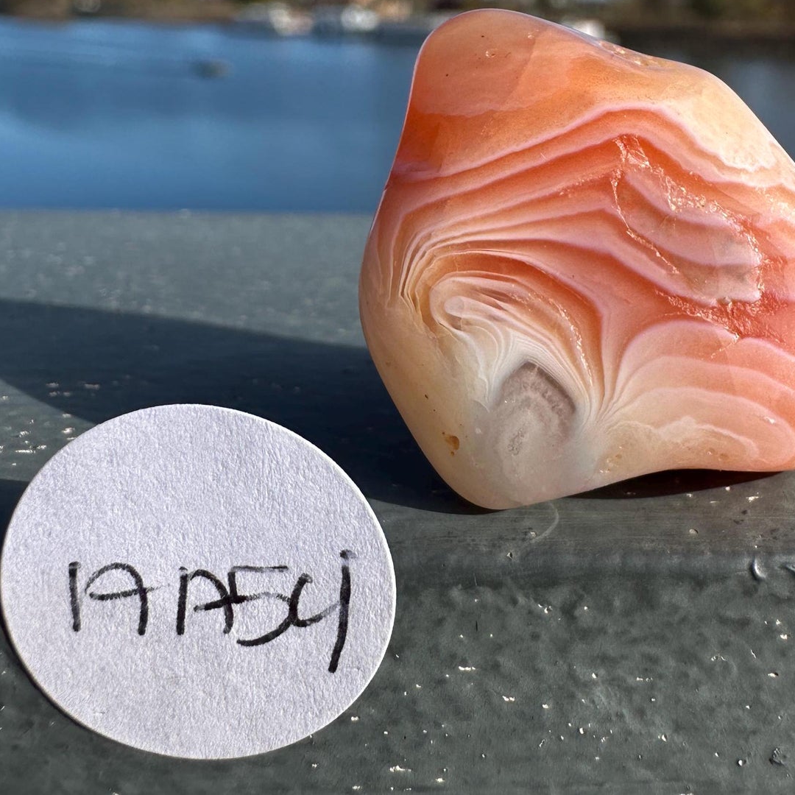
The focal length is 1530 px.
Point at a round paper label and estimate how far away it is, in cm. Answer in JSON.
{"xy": [199, 584], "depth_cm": 9.8}
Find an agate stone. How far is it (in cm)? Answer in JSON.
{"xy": [615, 275], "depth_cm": 10.6}
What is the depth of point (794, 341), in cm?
10.7
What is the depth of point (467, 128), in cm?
10.7
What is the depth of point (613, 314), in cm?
10.5
